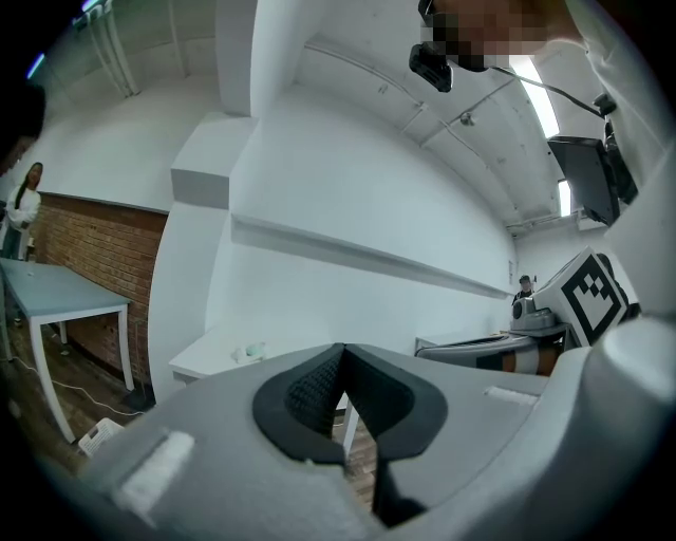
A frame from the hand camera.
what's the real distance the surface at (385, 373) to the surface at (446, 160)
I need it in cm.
277.8cm

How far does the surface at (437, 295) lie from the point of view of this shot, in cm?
163.1cm.

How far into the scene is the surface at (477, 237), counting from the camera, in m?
The depth is 1.910m.

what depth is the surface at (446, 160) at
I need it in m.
I'd say 1.788m.

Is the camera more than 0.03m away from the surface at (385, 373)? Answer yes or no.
yes

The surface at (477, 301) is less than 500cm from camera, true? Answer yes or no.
yes

